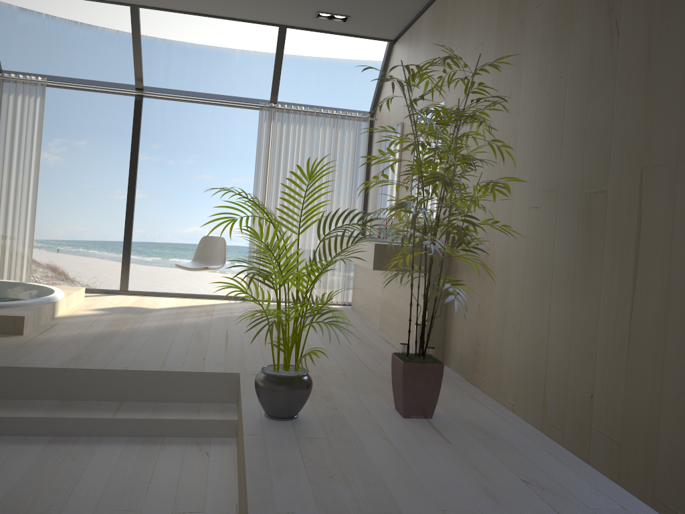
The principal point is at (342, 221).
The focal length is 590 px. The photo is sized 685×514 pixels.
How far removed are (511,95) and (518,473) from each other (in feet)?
6.48

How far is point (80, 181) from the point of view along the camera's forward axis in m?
15.2

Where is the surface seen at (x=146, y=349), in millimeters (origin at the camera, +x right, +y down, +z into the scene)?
(-1235, 809, 3739)

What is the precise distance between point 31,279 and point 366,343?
12.8 metres

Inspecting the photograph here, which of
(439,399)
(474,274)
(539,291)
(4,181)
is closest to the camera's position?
(539,291)

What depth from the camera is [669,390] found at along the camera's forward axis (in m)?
1.97

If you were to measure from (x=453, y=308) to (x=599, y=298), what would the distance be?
5.10 ft

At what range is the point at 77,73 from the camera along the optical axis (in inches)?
592

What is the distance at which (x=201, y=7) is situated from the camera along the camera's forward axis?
5.39m

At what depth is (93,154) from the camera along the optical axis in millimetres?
15290

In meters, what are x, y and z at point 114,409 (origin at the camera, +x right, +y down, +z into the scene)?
(-1.19, 0.98, 3.08)

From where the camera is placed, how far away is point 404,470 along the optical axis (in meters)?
2.16

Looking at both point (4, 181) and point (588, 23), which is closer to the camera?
point (588, 23)

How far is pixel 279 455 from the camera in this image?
7.25ft

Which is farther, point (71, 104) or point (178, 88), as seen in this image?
point (178, 88)

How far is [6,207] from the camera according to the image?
19.0 ft

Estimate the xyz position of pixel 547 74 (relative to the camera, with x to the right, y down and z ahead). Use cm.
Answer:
(101, -72, 291)

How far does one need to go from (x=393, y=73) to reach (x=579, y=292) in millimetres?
3805

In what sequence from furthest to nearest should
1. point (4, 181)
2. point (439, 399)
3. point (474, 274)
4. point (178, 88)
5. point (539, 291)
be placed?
point (178, 88) > point (4, 181) > point (474, 274) > point (439, 399) > point (539, 291)

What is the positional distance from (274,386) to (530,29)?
87.4 inches

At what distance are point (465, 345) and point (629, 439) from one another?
59.7 inches

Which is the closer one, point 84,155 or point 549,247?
point 549,247

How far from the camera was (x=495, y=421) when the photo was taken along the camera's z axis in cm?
282
